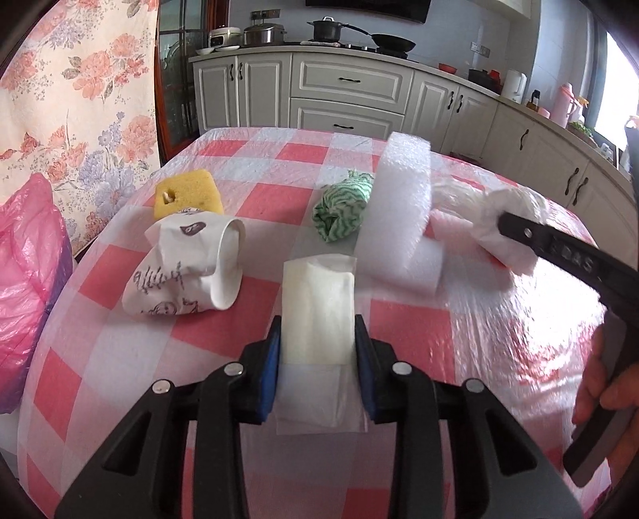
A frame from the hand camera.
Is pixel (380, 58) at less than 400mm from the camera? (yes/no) No
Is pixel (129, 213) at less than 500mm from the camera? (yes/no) Yes
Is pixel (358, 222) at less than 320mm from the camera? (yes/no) Yes
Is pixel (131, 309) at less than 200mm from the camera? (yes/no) Yes
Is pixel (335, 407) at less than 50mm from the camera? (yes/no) No
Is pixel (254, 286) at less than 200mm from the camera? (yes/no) Yes
